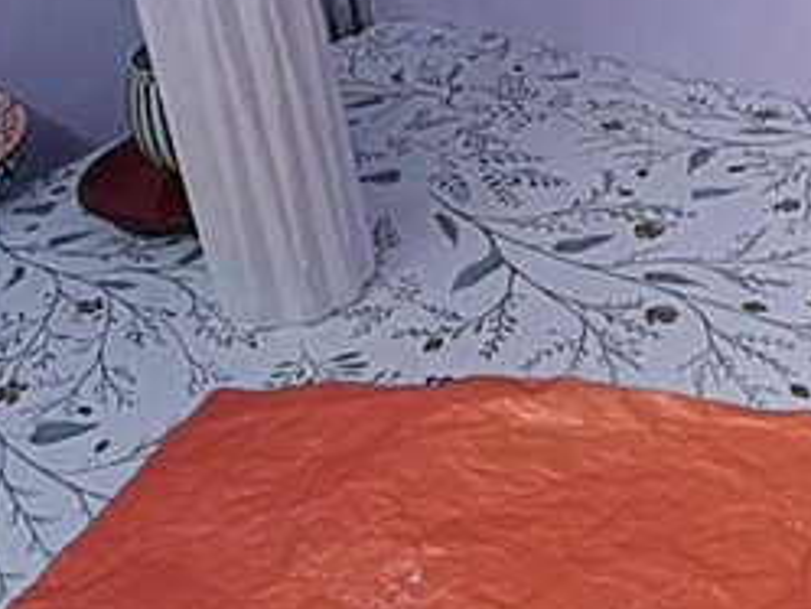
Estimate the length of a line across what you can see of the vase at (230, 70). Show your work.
Physical size ≈ 7.5 cm
Endpoints: (160, 88), (327, 46)
Size in the image = √((327 − 160)² + (88 − 46)²) = 172 px
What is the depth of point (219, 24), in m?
0.452
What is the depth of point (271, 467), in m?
0.416
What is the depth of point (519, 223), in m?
0.567
